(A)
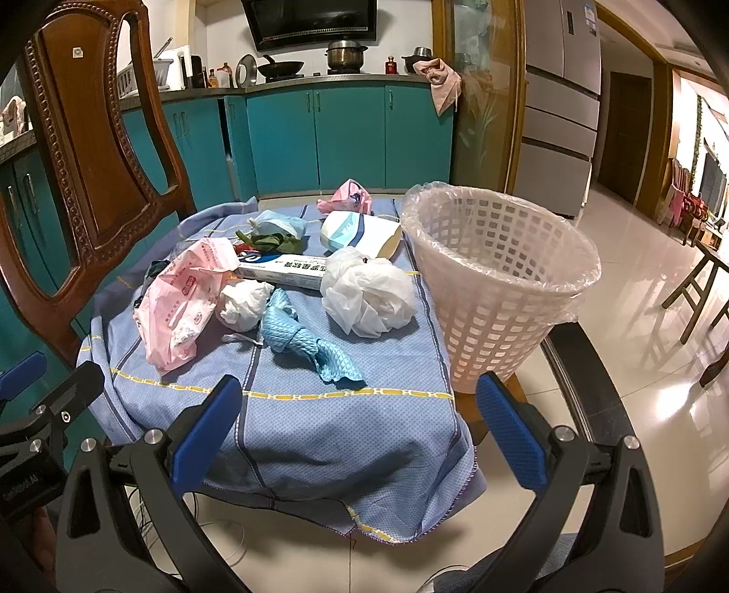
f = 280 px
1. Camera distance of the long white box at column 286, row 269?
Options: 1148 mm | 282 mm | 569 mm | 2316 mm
282 mm
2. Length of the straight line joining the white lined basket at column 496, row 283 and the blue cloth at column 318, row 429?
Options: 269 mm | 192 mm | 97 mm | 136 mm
192 mm
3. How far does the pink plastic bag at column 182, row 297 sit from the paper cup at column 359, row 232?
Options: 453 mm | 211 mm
211 mm
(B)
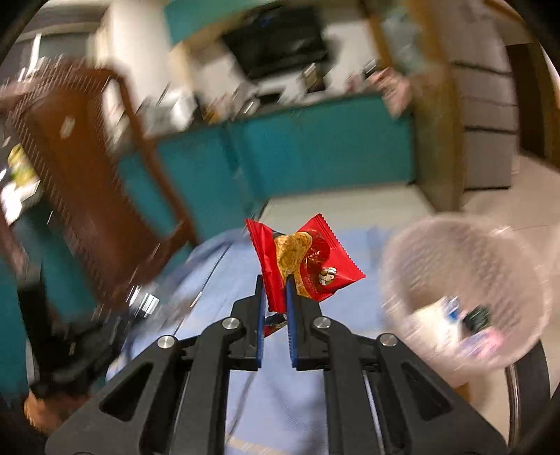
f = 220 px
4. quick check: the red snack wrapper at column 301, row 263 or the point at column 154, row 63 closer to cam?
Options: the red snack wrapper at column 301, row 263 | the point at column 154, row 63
the red snack wrapper at column 301, row 263
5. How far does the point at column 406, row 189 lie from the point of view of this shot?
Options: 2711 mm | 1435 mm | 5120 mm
1435 mm
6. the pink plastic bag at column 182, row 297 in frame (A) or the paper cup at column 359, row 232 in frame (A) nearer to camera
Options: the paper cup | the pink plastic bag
the pink plastic bag
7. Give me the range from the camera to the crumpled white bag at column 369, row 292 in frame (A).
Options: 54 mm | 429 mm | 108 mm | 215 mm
215 mm
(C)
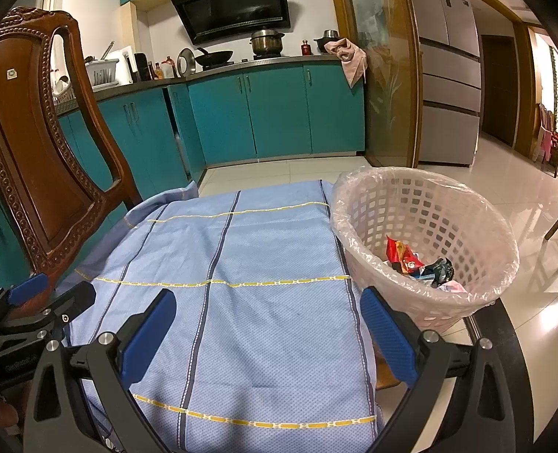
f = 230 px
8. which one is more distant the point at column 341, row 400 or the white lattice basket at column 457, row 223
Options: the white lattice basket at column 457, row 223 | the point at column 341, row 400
the white lattice basket at column 457, row 223
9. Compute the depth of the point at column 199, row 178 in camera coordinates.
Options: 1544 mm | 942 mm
1544 mm
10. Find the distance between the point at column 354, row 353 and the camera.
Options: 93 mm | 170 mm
170 mm
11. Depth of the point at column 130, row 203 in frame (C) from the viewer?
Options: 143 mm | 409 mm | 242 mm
409 mm
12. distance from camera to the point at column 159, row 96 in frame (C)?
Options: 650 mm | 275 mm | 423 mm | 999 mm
999 mm
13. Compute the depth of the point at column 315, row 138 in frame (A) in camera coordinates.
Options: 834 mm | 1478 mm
1478 mm
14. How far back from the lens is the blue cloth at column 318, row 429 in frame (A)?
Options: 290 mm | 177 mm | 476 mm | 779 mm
177 mm
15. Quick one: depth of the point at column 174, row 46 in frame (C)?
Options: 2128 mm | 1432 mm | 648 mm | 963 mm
1432 mm
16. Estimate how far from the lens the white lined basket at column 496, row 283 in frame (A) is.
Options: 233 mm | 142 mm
233 mm
